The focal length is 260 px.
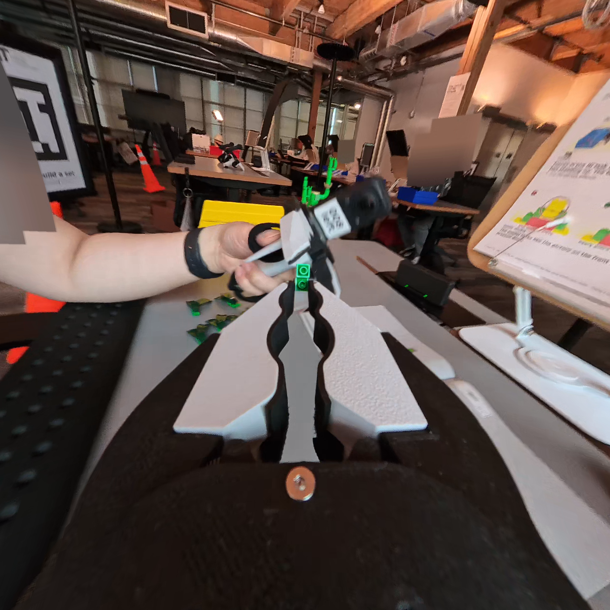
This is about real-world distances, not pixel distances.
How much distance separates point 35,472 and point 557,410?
53.6cm

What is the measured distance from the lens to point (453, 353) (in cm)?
40.8

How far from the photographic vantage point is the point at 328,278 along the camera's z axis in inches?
8.84

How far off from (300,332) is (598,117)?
48.7 cm

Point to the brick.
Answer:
(302,278)

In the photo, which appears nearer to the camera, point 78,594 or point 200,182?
point 78,594

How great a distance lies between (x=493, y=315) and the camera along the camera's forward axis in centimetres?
54.3

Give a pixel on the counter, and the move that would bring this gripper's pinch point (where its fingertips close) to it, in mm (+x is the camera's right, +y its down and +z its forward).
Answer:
[155,343], offset (-198, 65, 189)

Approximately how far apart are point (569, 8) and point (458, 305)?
589.1 cm

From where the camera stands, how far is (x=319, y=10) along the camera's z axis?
4660mm

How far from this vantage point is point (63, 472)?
0.19m

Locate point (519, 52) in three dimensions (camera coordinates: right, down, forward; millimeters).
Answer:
(3938, -4626, 4696)

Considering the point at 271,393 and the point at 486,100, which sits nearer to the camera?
the point at 271,393

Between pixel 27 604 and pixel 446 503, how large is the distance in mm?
70

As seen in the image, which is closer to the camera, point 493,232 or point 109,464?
point 109,464

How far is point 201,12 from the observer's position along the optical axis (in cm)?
458.7

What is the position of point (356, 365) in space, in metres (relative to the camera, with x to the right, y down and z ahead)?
(0.017, 0.019, 0.081)

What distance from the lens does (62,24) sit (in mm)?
4469

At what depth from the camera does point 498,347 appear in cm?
43.4
